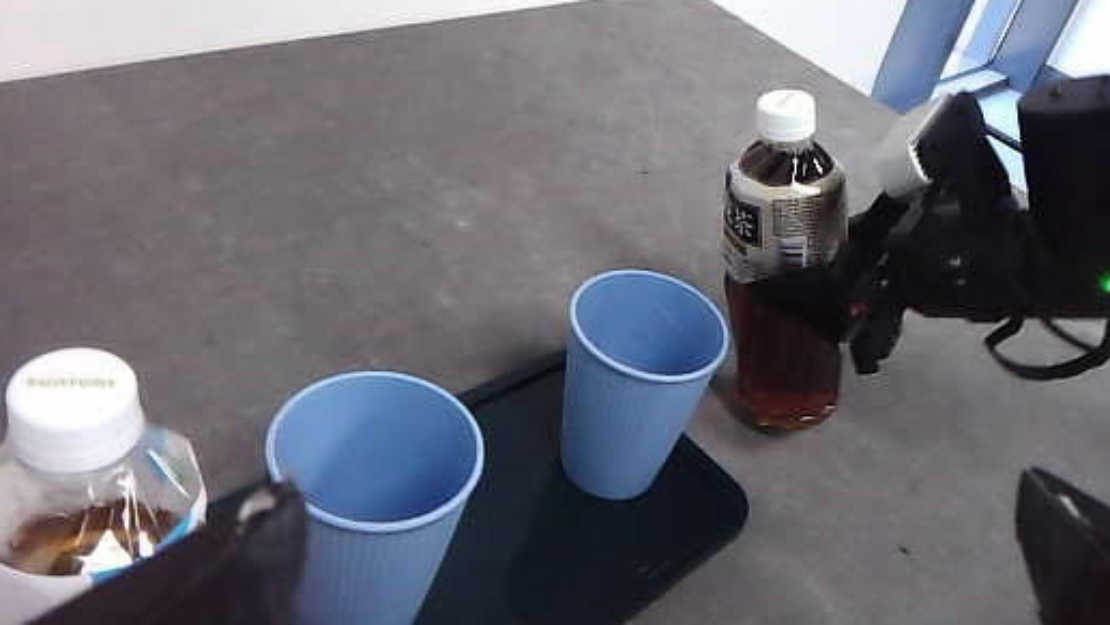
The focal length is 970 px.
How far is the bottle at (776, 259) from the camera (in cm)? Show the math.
True size ≈ 5.9 cm
Edge pixels: (726, 259), (829, 259)
Apparent size = 829 - 726 = 103 px
Depth = focal length × true size / apparent size = 970 × 5.9 / 103 = 55.6 cm
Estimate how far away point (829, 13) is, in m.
1.58
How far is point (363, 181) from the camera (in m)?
0.73
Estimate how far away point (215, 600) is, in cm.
10.1
